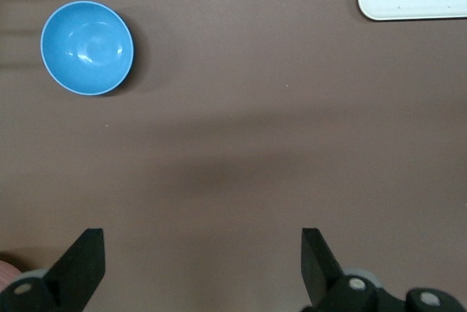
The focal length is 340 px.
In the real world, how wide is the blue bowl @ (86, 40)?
It's about 13 cm across.
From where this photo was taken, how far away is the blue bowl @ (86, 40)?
The depth is 52 cm.
